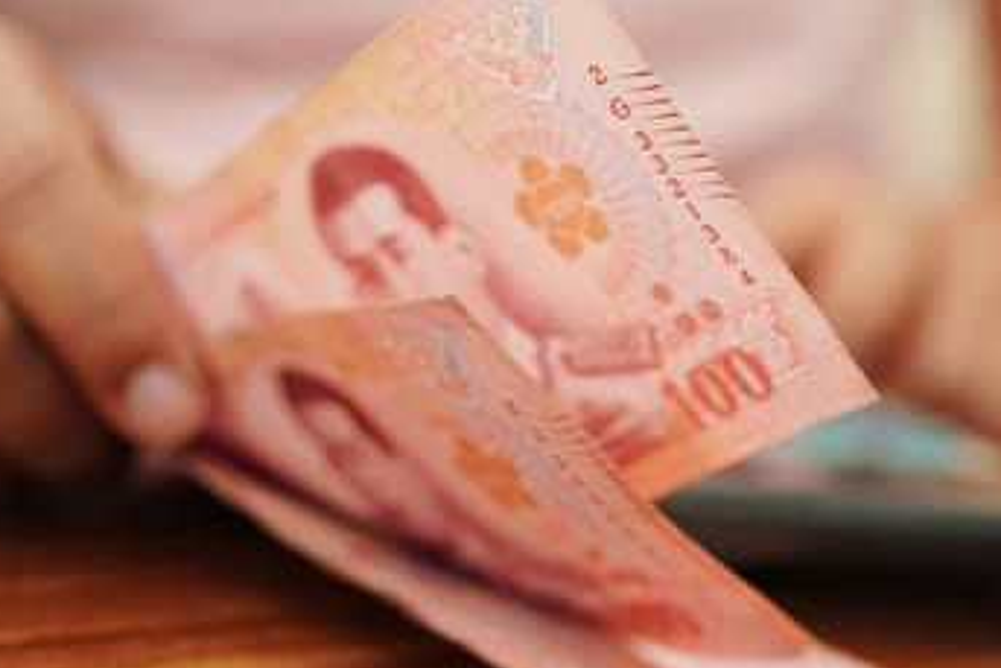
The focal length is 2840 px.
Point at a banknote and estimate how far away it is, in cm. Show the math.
Position in the image: (523, 223)
Edge pixels: (284, 118), (868, 386)
Size in the image = sqrt((868 - 284)^2 + (386 - 118)^2) = 643 px
Physical size: about 8.0 cm
Depth = focal length * physical size / size in the image = 2840 * 8.0 / 643 = 35.3 cm
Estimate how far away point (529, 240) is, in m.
0.353
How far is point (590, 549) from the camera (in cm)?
35.9
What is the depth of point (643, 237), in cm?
34.4
